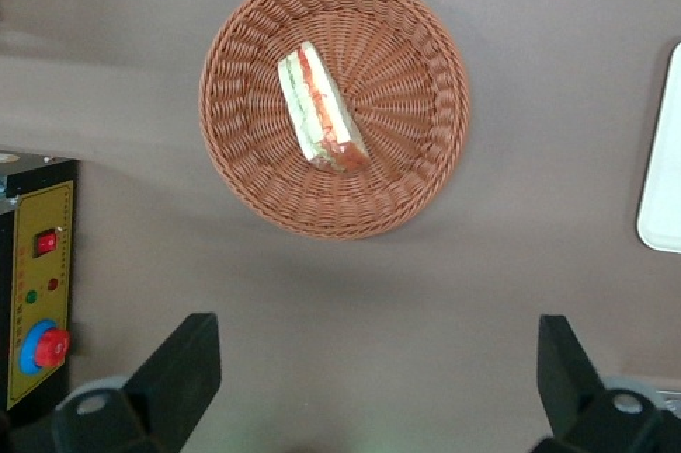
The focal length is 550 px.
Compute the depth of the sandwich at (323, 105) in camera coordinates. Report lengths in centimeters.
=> 54.7 cm
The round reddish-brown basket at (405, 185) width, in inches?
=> 11.5 in
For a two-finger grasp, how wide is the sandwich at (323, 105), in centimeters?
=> 5.6 cm
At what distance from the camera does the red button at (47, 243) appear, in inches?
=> 23.5 in
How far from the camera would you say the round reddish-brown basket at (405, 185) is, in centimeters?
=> 63.4 cm
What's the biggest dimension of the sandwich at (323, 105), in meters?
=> 0.142 m
